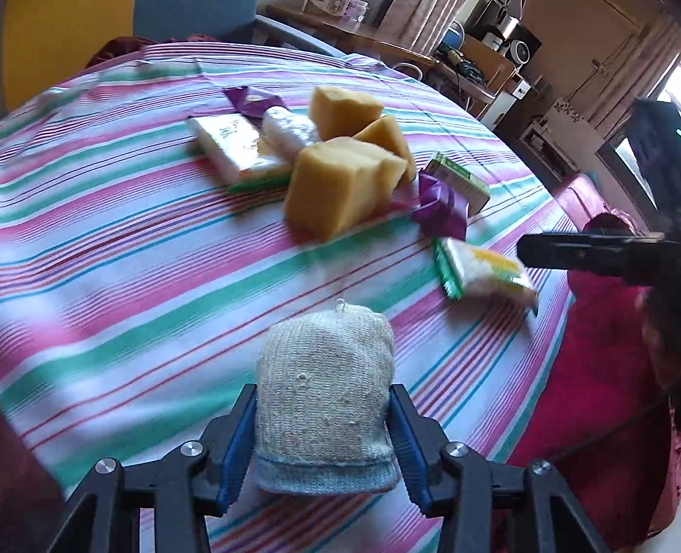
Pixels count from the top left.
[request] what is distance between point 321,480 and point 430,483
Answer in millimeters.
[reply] 43 millimeters
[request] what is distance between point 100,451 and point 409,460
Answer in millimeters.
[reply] 126 millimeters
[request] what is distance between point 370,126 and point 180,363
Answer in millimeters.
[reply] 219 millimeters
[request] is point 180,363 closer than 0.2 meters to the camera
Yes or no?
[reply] yes
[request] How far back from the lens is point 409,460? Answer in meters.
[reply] 0.077 meters
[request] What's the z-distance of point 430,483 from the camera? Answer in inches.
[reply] 2.5 inches
